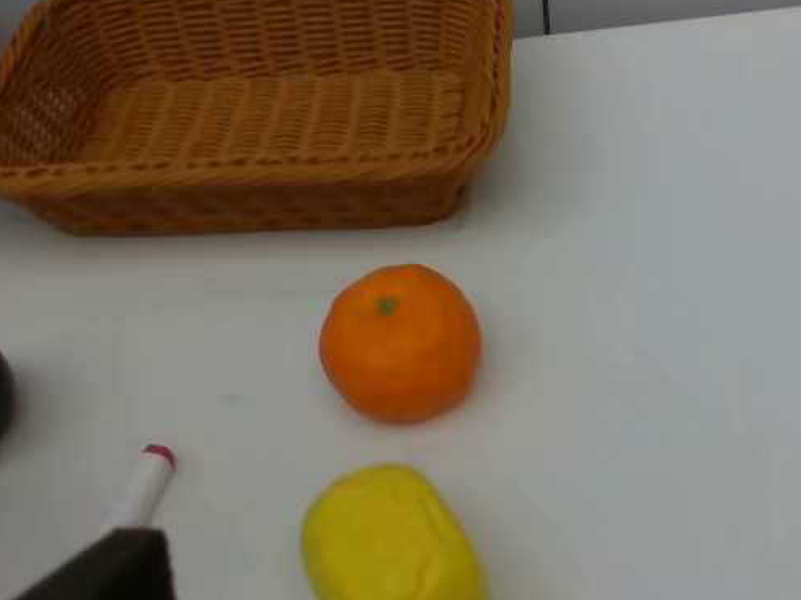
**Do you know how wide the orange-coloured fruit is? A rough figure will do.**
7 cm

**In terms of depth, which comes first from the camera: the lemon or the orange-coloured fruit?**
the lemon

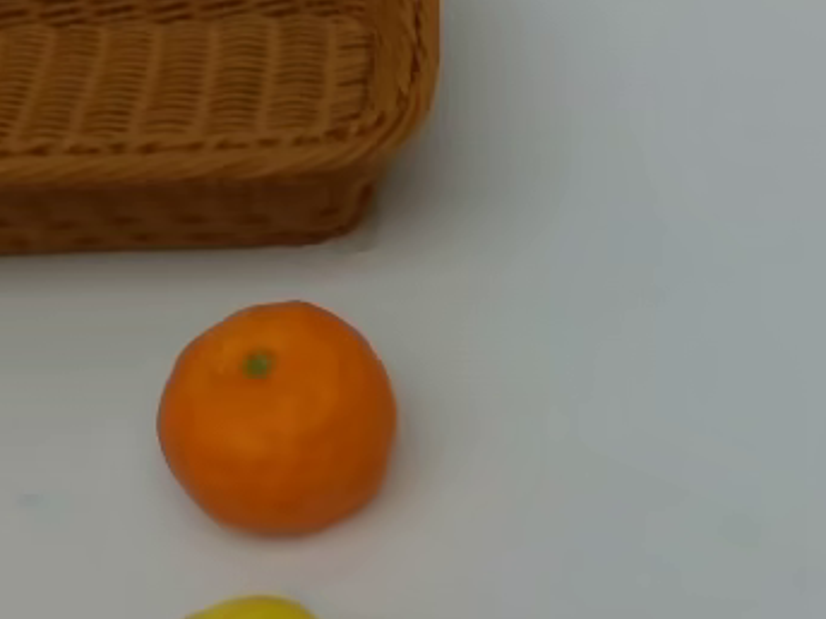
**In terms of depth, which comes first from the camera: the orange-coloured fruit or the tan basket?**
the orange-coloured fruit

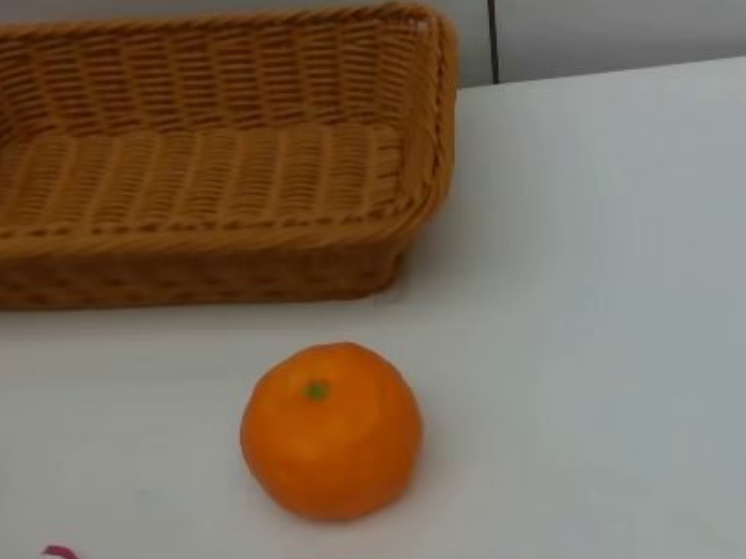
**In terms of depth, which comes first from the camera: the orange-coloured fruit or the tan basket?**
the orange-coloured fruit

